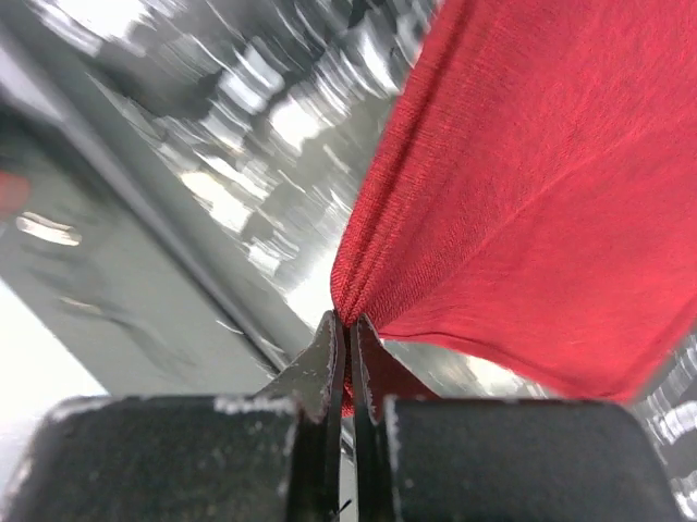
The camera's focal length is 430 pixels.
Q1. What's the camera depth reading for the point at (90, 147) (m)? No need to be exact.
A1. 0.27

Q2. What distance is there between the point at (594, 253) and the point at (56, 97) (m)? No need to be exact.
A2. 0.34

Q3. How far into the scene is the point at (583, 373), counting from the camera (m)? No need to be exact.
A3. 0.26

Q4. What is the depth value of the point at (56, 97) (m)? No need to be exact.
A4. 0.27

Q5. Estimate depth: the point at (594, 253). Report lengths in m. No need to be exact.
A5. 0.23

